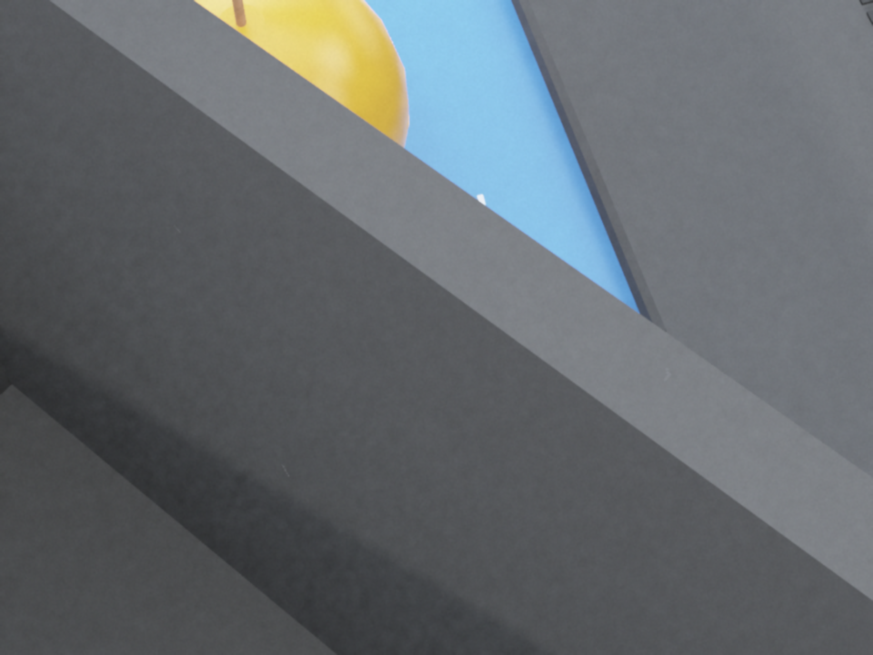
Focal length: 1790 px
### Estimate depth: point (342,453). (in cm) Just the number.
29.7

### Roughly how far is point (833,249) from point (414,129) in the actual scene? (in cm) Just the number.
11.8

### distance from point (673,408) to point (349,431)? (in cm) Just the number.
8.7

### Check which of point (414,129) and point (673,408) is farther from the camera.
point (414,129)

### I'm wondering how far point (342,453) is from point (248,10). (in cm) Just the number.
16.0

